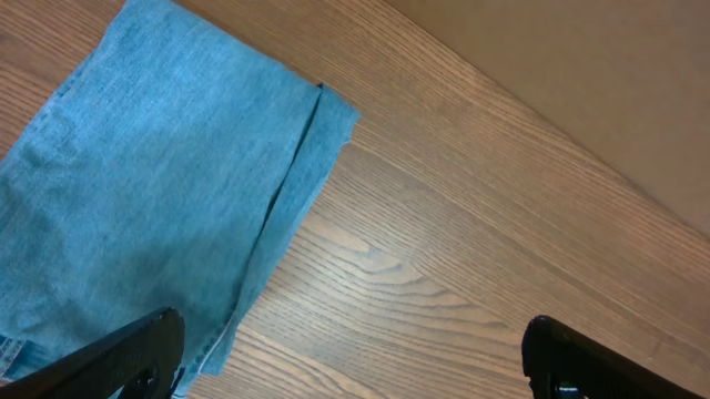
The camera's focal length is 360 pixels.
Q1. How far does the jeans at column 145, row 190 sit to either side of the jaws?
A1. left: 16.7cm

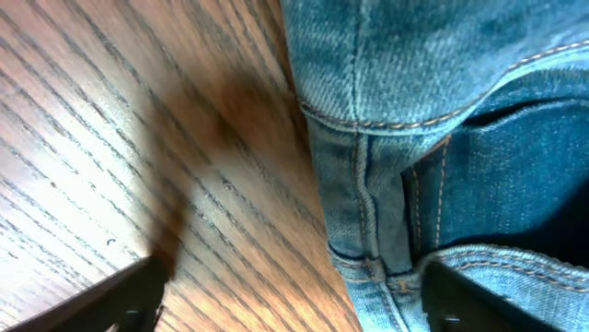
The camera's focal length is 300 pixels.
Q2. How far does the waistband at column 386, row 263 sit to either side of the jaws?
A2. right: 2.8cm

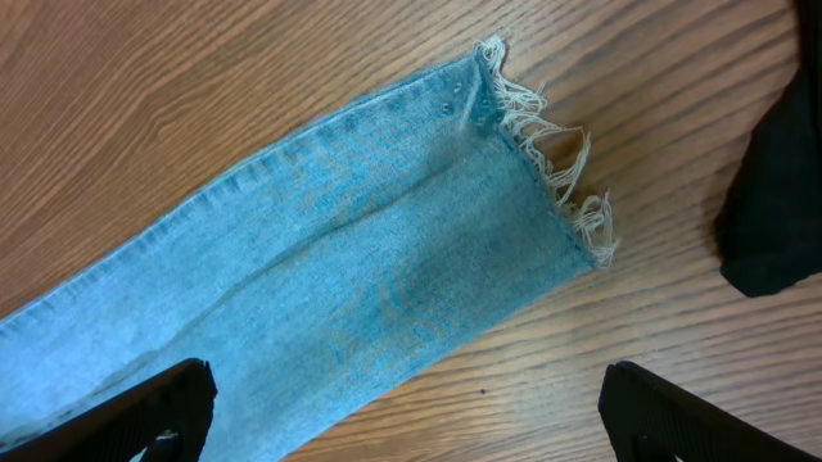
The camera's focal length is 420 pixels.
Q3. How far does the frayed white hem at column 552, row 167 sit to either side of the jaws?
A3. right: 7.1cm

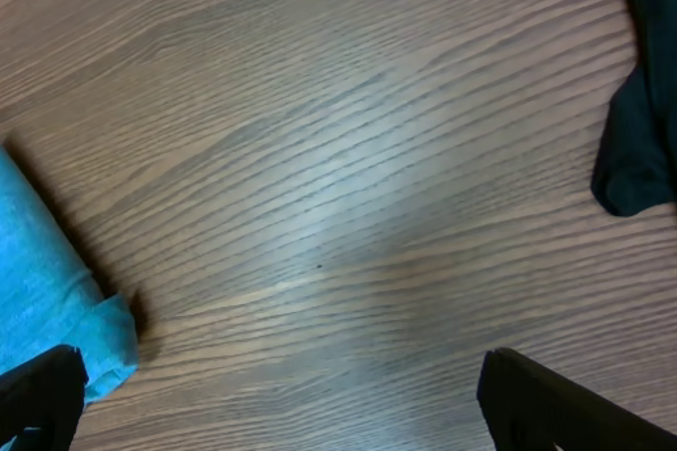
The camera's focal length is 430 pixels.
Q4. How far does the black garment at column 652, row 110 sit to either side of the jaws?
A4. right: 22.1cm

